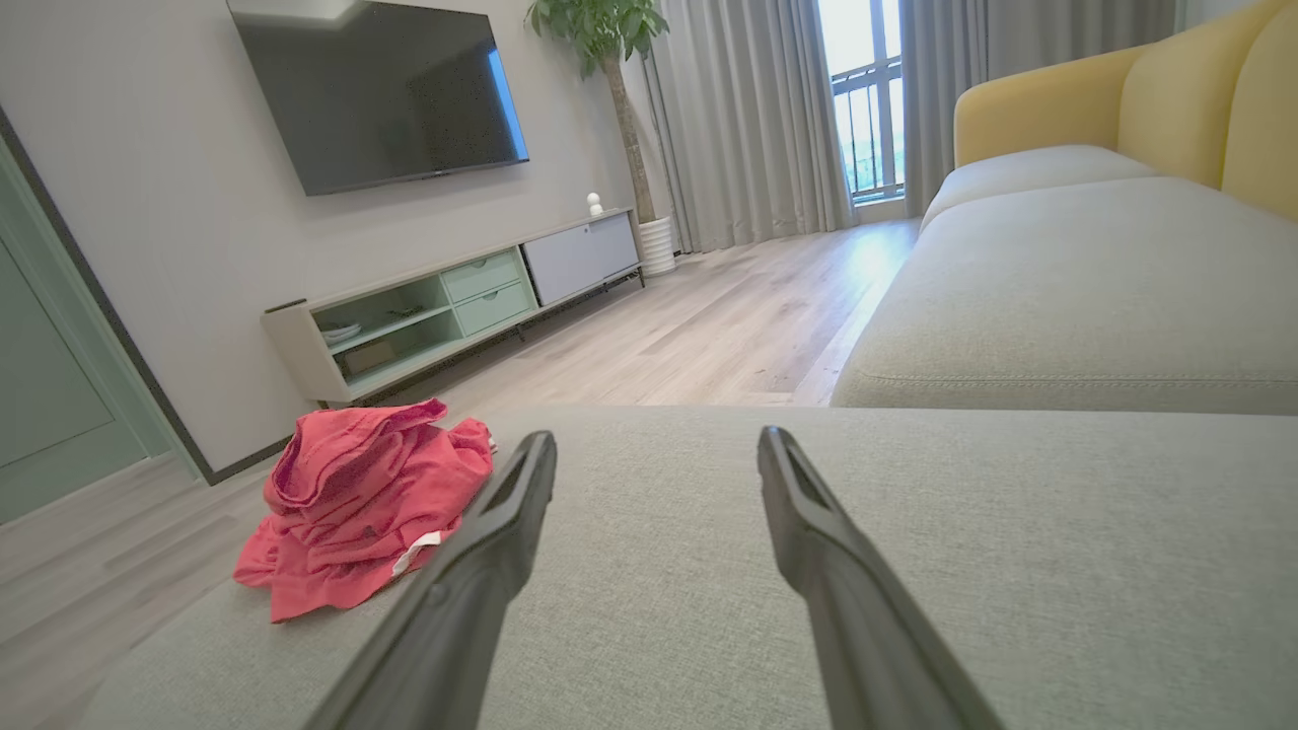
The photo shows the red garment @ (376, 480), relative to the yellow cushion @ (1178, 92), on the left.
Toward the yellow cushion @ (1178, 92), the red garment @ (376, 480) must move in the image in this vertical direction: up.
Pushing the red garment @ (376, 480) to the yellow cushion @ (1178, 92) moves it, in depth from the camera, farther
